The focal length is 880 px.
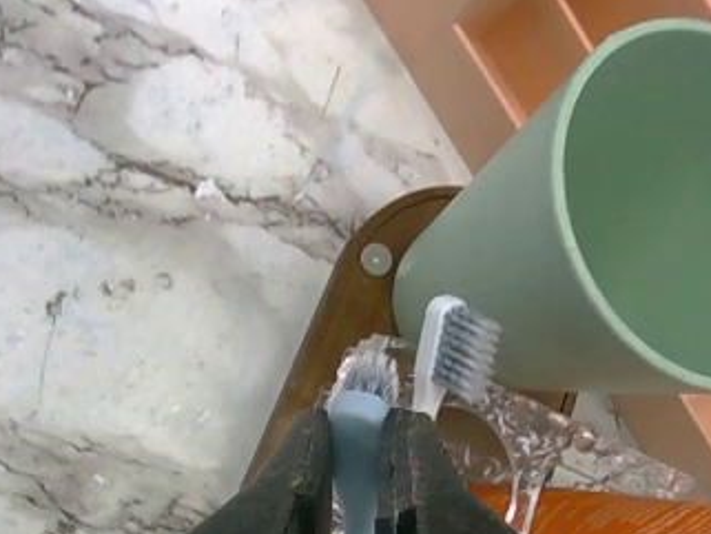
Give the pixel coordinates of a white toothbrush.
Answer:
(459, 348)

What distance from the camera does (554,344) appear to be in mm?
200

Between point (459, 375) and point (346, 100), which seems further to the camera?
point (346, 100)

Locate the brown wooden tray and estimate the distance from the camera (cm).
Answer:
(348, 326), 29.2 cm

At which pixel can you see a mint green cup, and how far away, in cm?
[514, 251], 19.8 cm

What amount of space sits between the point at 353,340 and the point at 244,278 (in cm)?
4.8

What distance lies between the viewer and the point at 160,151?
31.3cm

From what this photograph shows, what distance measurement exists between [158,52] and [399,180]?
0.100 meters

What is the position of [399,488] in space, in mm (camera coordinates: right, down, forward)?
(5, 27, 103)

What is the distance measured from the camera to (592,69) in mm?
187

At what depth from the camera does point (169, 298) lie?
0.302 metres

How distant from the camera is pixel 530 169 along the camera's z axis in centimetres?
19.0

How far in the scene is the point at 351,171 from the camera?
335 mm

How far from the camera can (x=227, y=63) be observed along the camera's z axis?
0.329 meters

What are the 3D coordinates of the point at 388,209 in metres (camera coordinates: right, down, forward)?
(0.012, -0.020, 0.307)

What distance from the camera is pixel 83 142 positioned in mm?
305

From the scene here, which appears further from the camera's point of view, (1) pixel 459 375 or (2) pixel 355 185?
(2) pixel 355 185

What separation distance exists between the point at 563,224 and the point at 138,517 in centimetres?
17.9

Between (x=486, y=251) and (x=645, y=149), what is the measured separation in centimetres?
6.3

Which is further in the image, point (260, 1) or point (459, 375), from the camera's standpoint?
point (260, 1)

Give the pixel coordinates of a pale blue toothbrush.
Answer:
(362, 524)
